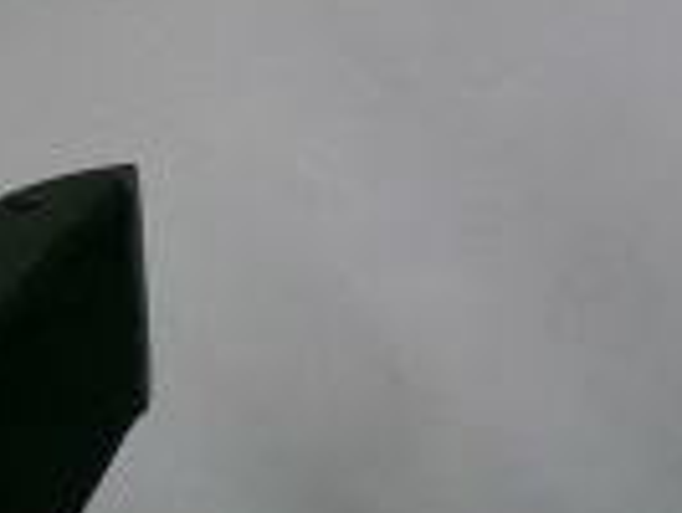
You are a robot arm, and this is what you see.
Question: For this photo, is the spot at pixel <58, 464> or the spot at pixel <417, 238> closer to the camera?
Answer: The spot at pixel <58, 464>

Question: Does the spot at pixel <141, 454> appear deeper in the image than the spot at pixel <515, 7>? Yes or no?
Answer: No

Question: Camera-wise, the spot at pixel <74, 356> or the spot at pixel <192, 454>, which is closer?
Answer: The spot at pixel <74, 356>

